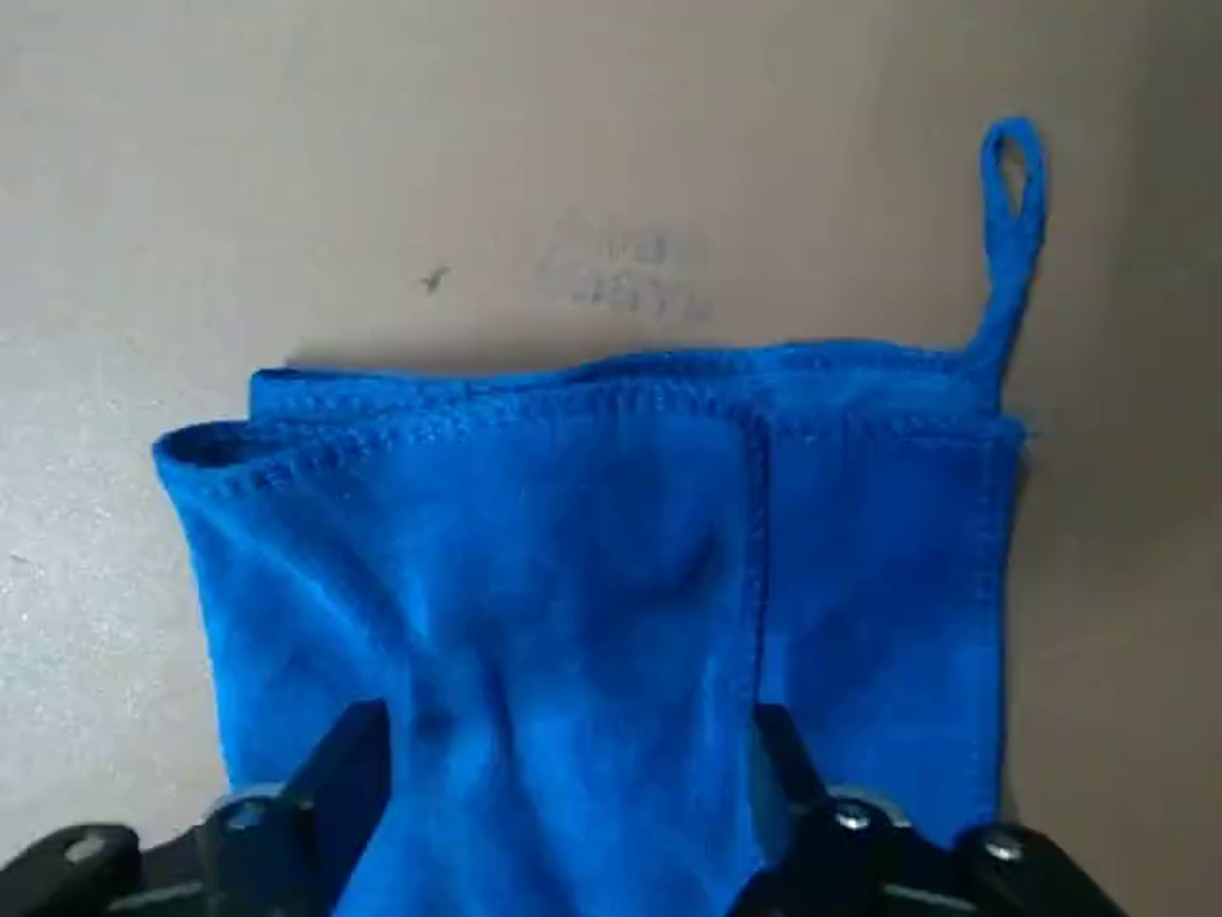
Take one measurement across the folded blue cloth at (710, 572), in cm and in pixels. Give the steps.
Physical size ≈ 17.6 cm
Endpoints: (223, 737), (1019, 468)
Size in pixels = √((1019 − 223)² + (737 − 468)²) = 840 px
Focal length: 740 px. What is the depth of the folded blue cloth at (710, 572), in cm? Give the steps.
Distance = focal length × physical size / size in pixels = 740 × 17.6 / 840 = 15.5 cm
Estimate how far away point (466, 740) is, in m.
0.16
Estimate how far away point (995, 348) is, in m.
0.15
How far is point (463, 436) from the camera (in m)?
0.14
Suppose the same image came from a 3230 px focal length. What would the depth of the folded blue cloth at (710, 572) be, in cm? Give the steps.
Distance = focal length × physical size / size in pixels = 3230 × 17.6 / 840 = 67.7 cm
